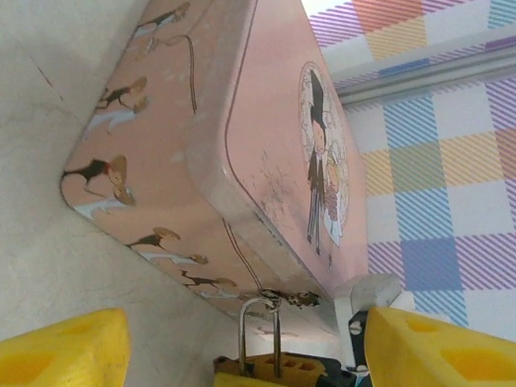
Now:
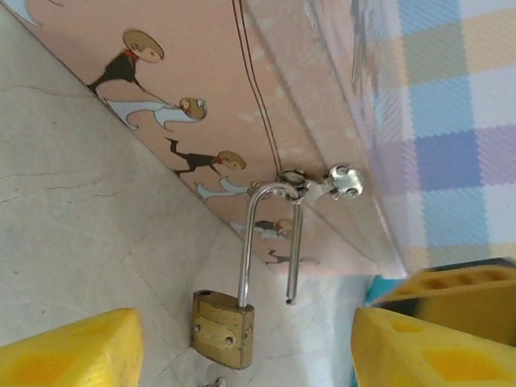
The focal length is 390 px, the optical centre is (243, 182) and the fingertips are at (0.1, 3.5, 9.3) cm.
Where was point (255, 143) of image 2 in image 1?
[242, 276]
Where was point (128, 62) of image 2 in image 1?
[155, 238]
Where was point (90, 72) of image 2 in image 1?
[128, 240]
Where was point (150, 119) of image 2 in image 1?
[168, 261]
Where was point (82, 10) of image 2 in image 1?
[129, 216]
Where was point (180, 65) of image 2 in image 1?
[190, 241]
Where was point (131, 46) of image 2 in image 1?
[158, 232]
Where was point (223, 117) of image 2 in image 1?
[220, 264]
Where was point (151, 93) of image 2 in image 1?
[169, 251]
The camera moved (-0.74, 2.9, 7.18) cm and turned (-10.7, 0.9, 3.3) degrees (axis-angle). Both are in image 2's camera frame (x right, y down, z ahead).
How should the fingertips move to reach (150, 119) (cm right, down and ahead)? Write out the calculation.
In image 1: (168, 261)
Lens distortion: small
Corrected for the turn = (168, 261) rotated by (10.7, -0.9, -3.3) degrees = (166, 192)
Disparity in y = 192 - 119 = 73 px
Pixels from centre = 192 - 182 = 10 px
Depth = (focal length * move down - pixels from centre * move ahead) / disparity = (390 * 2.9 - 10 * 7.18) / 73 = (1131 - 71.8) / 73 = 1059.2 / 73 = 14.5 cm
Right of the camera = (x - centre x) * depth / focal length = (150 - 243) * 14.5 / 390 = -3.5 cm
Down from the camera = (y - centre y) * depth / focal length = (119 - 182) * 14.5 / 390 = -2.3 cm
From the fingertips = (right, down, depth) - fingertips = (-3.5, -2.3, 14.5) - (0.1, 3.5, 9.3) = (-3.6, -5.8, 5.2) cm
Would closing now pinch that exact spot? no
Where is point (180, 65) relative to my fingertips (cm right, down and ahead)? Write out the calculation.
In image 1: (190, 241)
Lens distortion: small
Corrected for the turn = (190, 241) rotated by (10.7, -0.9, -3.3) degrees = (186, 171)
Disparity in y = 171 - 65 = 106 px
Pixels from centre = 171 - 182 = -11 px
Depth = (focal length * move down - pixels from centre * move ahead) / disparity = (390 * 2.9 - (-11) * 7.18) / 106 = (1131 - (-78.98)) / 106 = 1209.98 / 106 = 11.4 cm
Right of the camera = (x - centre x) * depth / focal length = (180 - 243) * 11.4 / 390 = -1.8 cm
Down from the camera = (y - centre y) * depth / focal length = (65 - 182) * 11.4 / 390 = -3.4 cm
From the fingertips = (right, down, depth) - fingertips = (-1.8, -3.4, 11.4) - (0.1, 3.5, 9.3) = (-1.9, -6.9, 2.1) cm
Would closing now pinch that exact spot? no
